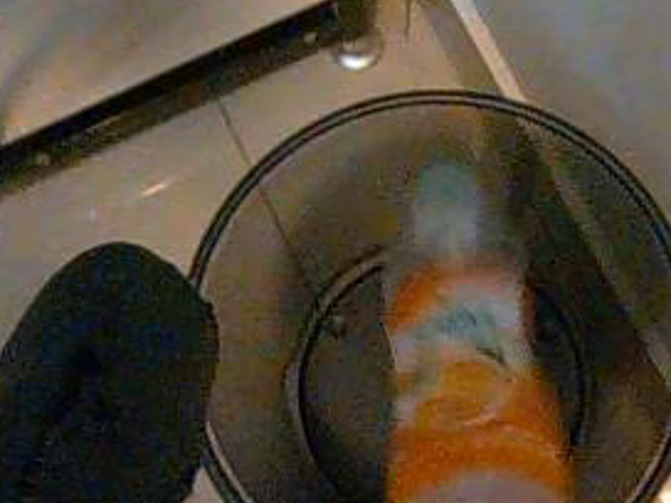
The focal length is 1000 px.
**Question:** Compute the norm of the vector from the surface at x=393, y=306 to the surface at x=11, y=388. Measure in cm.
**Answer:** 50.3 cm

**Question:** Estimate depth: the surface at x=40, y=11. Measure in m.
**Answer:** 0.799 m

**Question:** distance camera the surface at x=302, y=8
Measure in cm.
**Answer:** 78.3 cm

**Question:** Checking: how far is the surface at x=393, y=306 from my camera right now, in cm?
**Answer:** 57.5 cm

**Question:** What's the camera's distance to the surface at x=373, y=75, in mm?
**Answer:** 790 mm

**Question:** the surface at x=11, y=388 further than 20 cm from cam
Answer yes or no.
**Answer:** No

